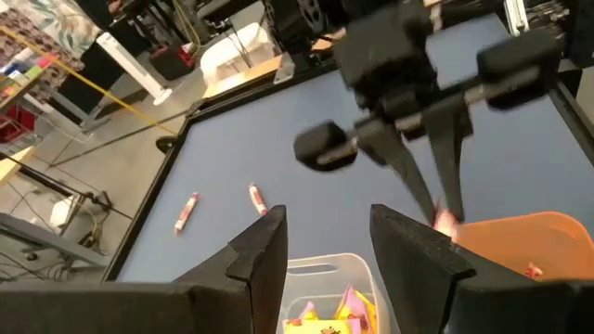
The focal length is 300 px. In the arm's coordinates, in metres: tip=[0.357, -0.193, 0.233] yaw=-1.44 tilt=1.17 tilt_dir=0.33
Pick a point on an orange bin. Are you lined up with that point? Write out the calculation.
Orange bin: at (543, 237)
Spot straight below the gripper: below the picture
Offset right in the picture ≈ 0.120 m
Offset up in the picture ≈ 0.069 m
Picture right, in the arm's axes = (cos(yaw), sin(yaw)) = (cos(-1.44), sin(-1.44)) = (0.130, -0.991)
Picture up, in the arm's axes = (-sin(yaw), cos(yaw)) = (0.991, 0.130)
Move = offset right * picture right + offset up * picture up = 0.120 * (0.130, -0.991) + 0.069 * (0.991, 0.130) = (0.084, -0.110) m
New position = tip + move = (0.357, -0.193) + (0.084, -0.110) = (0.441, -0.303) m
Length of the move = sqrt(0.084^2 + (-0.110)^2) = 0.138 m
Lined up (within 0.02 m)? 0.138 >= 0.02, so no
